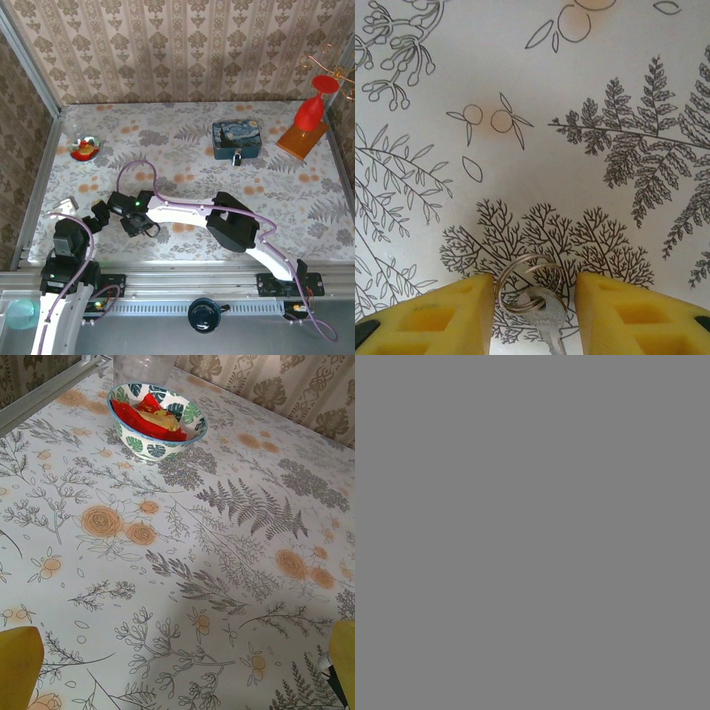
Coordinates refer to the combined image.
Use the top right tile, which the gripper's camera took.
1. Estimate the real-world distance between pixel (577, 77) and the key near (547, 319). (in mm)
The key near (547, 319) lies at a distance from pixel (577, 77) of about 78 millimetres.
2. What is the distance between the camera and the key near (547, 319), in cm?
The camera is separated from the key near (547, 319) by 9.7 centimetres.
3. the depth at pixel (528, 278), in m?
The camera is separated from pixel (528, 278) by 0.095 metres.
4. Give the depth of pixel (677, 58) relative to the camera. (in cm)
Measured from the camera, pixel (677, 58) is 7.7 centimetres away.
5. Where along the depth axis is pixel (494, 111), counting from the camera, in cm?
The range from the camera to pixel (494, 111) is 8.6 centimetres.
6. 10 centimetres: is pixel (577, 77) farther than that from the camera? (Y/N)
N
